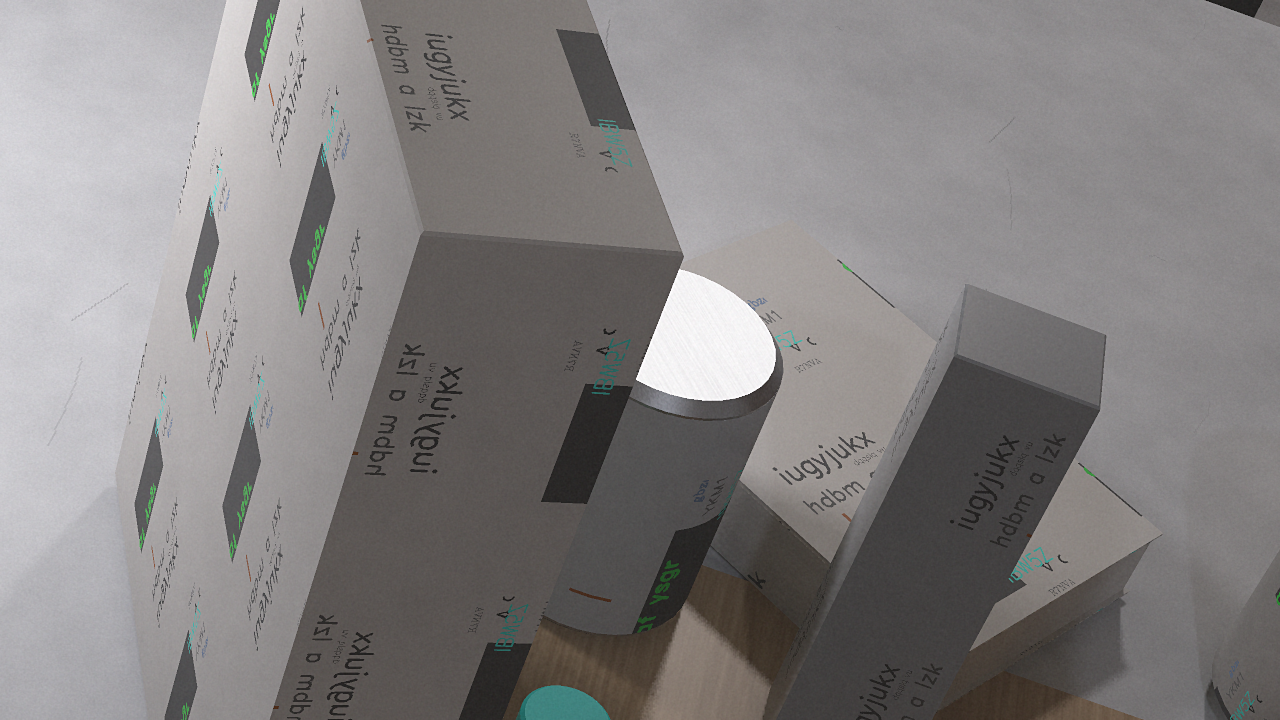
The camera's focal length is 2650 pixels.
Relative to the camera, the surface at 443,690 sits at a depth of six hundred eighty-three millimetres.
Of the two, the surface at 618,53 and the surface at 331,178, the farther is the surface at 618,53.
Checking the surface at 854,29 against the surface at 750,430, the farther from the camera turns out to be the surface at 854,29.
